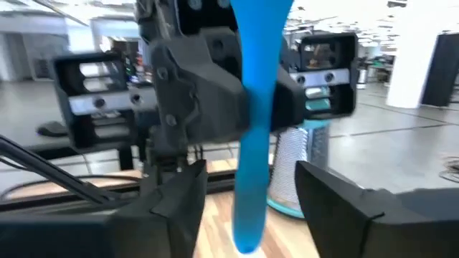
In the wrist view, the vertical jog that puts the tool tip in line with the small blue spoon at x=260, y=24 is 62 millimetres up.
